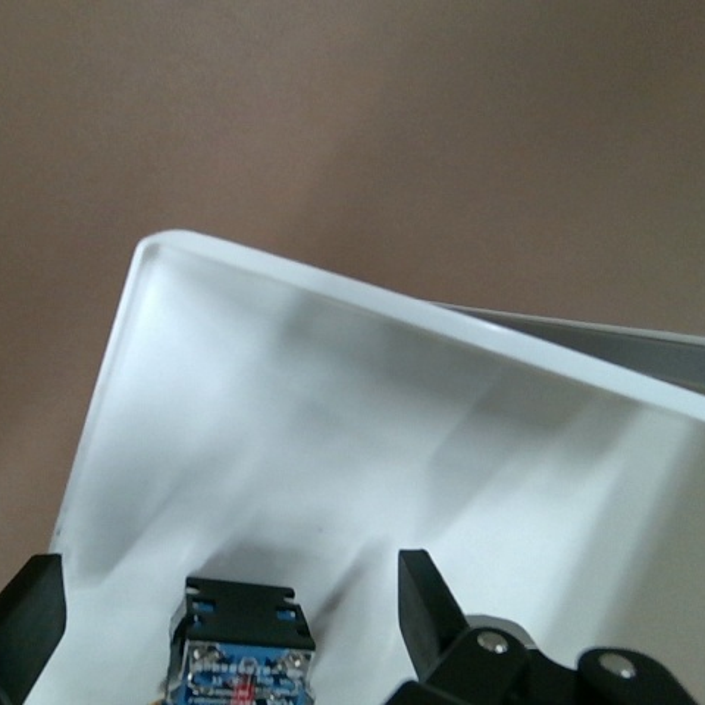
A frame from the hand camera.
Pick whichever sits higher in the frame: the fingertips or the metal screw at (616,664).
The fingertips
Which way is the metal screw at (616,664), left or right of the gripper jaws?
Right
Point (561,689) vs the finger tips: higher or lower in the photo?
Lower
